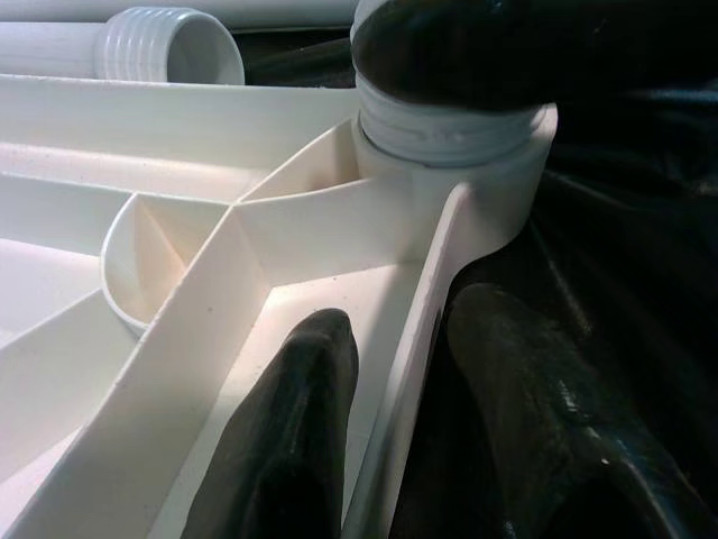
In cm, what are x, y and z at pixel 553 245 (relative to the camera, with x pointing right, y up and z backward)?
(5.8, 0.7, -13.9)

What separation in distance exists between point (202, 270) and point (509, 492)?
0.283ft

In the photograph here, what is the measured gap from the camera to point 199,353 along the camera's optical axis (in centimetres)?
11.7

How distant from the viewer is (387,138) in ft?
0.38

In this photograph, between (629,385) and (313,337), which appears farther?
(629,385)

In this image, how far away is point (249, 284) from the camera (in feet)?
0.44

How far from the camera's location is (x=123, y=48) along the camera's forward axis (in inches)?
7.81

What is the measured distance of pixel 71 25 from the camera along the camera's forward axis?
211mm

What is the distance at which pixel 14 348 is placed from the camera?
0.11 metres

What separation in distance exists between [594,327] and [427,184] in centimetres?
5.8

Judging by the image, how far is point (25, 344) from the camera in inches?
4.35

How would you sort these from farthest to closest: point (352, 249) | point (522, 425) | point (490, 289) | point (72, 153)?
point (72, 153), point (352, 249), point (490, 289), point (522, 425)

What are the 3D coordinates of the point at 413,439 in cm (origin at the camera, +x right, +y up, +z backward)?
(1.1, -3.7, -10.0)

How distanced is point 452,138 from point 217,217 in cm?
7.0

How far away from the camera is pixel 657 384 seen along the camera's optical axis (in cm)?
10.7

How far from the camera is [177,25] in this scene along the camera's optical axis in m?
0.19

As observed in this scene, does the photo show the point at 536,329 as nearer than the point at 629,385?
Yes

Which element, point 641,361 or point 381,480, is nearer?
point 381,480

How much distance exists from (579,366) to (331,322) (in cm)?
4.2

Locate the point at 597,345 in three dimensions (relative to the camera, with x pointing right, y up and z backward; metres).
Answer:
(0.060, -0.020, -0.117)

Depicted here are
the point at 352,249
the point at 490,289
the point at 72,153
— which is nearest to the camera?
the point at 490,289
